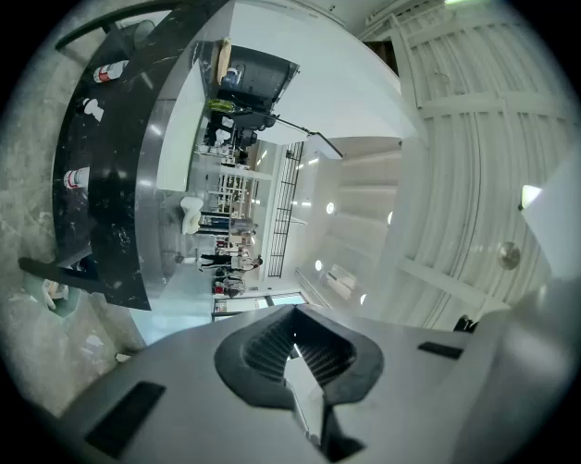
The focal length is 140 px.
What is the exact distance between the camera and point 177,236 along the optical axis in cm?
47.5

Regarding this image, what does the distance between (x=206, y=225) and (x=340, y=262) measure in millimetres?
5377

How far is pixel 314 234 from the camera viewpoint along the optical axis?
275.90 inches

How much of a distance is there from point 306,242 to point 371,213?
3.412 m

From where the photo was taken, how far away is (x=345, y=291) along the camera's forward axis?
5.101 m

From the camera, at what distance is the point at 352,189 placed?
5.701 m

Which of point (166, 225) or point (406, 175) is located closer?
point (166, 225)

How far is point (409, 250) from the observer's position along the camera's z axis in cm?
138.7

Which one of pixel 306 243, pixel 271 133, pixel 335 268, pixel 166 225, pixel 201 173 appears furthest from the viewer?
pixel 306 243

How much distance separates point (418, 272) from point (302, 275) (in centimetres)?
626.4

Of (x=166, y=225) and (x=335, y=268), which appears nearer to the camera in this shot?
(x=166, y=225)

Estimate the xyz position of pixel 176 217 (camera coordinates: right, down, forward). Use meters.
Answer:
(-0.447, -0.058, 0.458)

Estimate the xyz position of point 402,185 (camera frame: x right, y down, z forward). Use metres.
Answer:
(1.323, -0.559, 1.336)

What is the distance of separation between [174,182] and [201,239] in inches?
130.71

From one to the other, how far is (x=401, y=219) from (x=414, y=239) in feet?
1.148

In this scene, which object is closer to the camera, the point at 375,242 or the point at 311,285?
the point at 375,242

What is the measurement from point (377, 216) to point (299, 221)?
356.9 cm

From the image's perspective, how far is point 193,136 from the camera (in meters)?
0.487

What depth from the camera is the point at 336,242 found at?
6.360m

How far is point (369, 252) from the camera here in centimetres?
486.5

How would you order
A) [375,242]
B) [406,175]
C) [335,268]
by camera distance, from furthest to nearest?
[335,268] > [375,242] > [406,175]

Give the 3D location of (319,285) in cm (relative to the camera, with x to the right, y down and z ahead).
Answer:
(138.4, 253.9, 629.8)

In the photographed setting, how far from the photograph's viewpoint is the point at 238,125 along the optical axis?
1.627 metres
